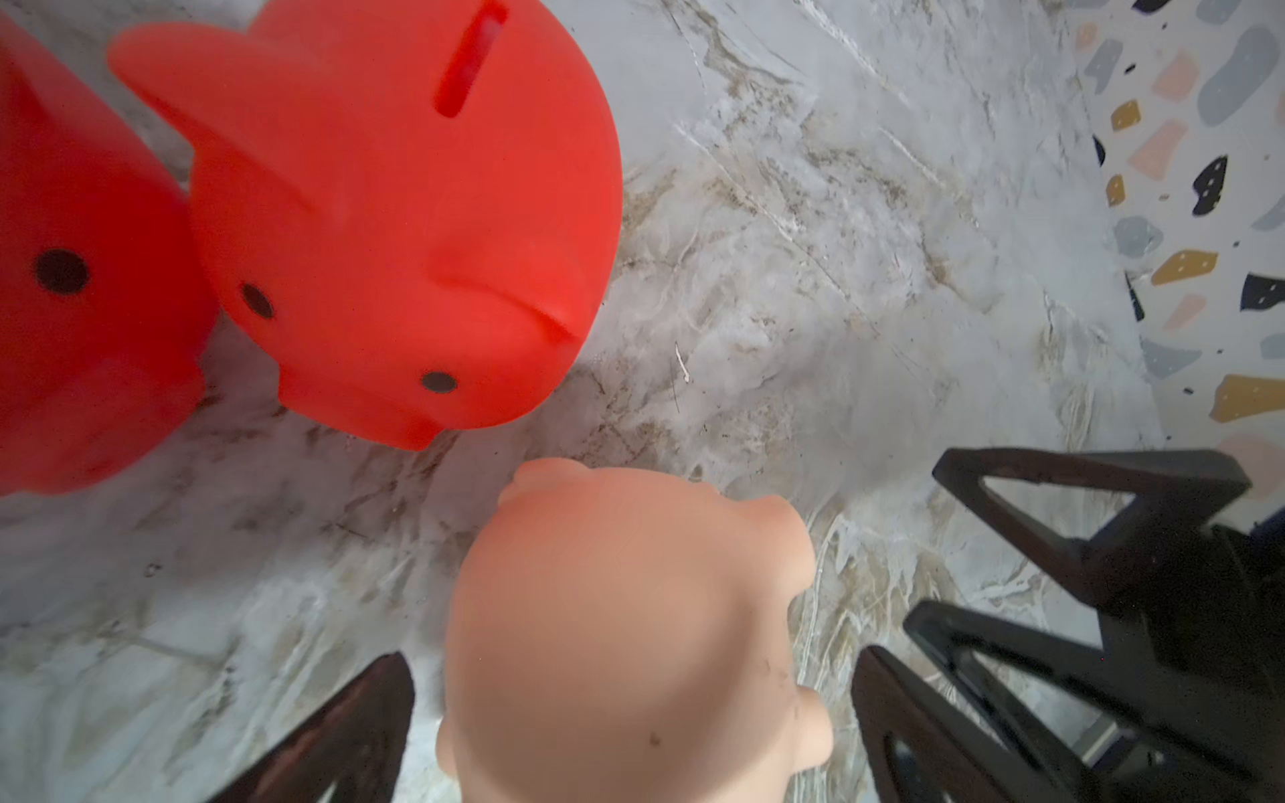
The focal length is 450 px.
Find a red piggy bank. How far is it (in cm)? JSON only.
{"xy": [399, 132], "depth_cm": 8.6}
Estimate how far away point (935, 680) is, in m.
0.27
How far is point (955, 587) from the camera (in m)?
0.28
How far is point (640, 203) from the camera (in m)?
0.22
